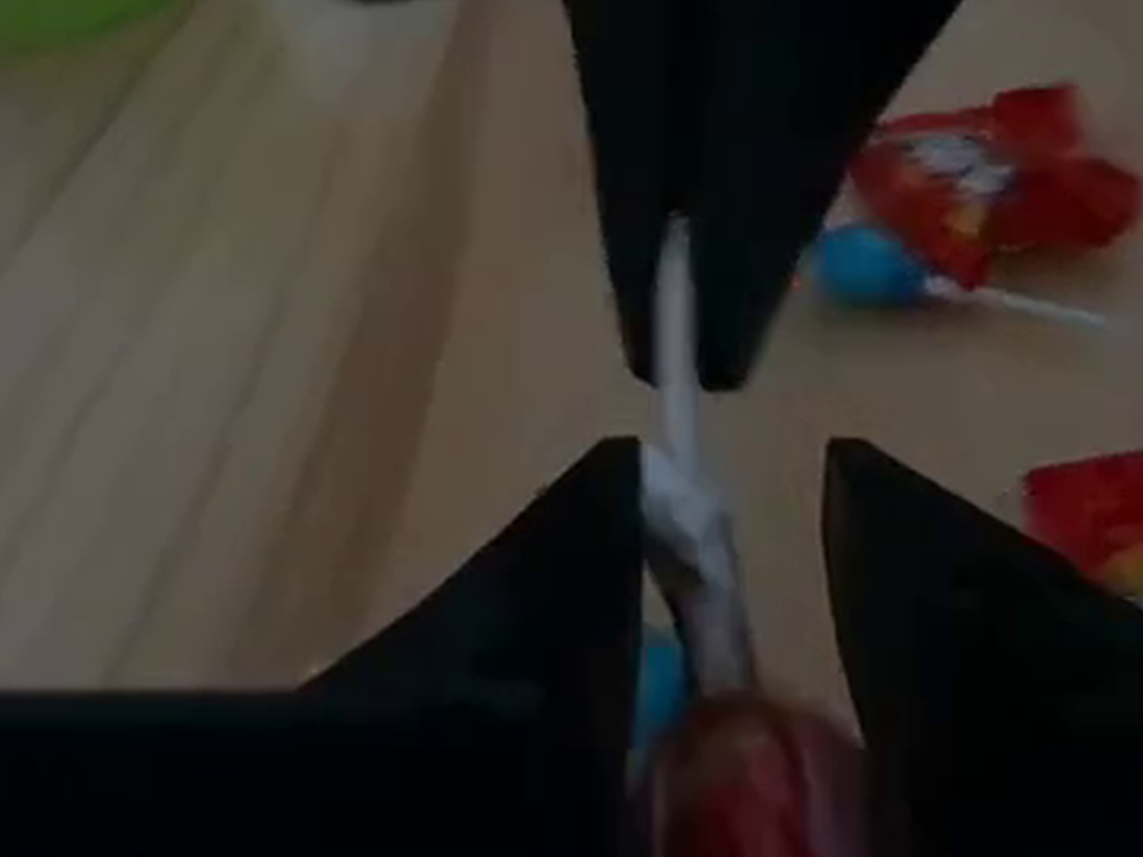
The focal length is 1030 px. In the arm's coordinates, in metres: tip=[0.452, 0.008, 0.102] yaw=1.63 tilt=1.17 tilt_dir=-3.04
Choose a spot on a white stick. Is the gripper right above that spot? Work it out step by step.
White stick: pixel (681, 414)
Spot straight below the gripper: (767, 845)
Error right in the picture ≈ -0.007 m
Error up in the picture ≈ 0.008 m
Picture right, in the arm's axes = (cos(yaw), sin(yaw)) = (cos(1.63), sin(1.63)) = (-0.059, 0.998)
Picture up, in the arm's axes = (-sin(yaw), cos(yaw)) = (-0.998, -0.059)
Move = error right · picture right + error up · picture up = -0.007 · (-0.059, 0.998) + 0.008 · (-0.998, -0.059) = (-0.008, -0.007) m
Target = tip + move = (0.452, 0.008) + (-0.008, -0.007) = (0.444, 0.001) m
Distance to move = √((-0.008)² + (-0.007)²) = 0.011 m
Lined up (within 0.02 m)? 0.011 < 0.02, so yes
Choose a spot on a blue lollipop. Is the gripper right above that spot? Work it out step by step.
Blue lollipop: pixel (871, 271)
Spot straight below the gripper: (767, 845)
Error right in the picture ≈ 0.035 m
Error up in the picture ≈ 0.125 m
Picture right, in the arm's axes = (cos(yaw), sin(yaw)) = (cos(1.63), sin(1.63)) = (-0.059, 0.998)
Picture up, in the arm's axes = (-sin(yaw), cos(yaw)) = (-0.998, -0.059)
Move = error right · picture right + error up · picture up = 0.035 · (-0.059, 0.998) + 0.125 · (-0.998, -0.059) = (-0.127, 0.028) m
Target = tip + move = (0.452, 0.008) + (-0.127, 0.028) = (0.325, 0.036) m
Distance to move = √((-0.127)² + 0.028²) = 0.130 m
Lined up (within 0.02 m)? 0.130 ≥ 0.02, so no
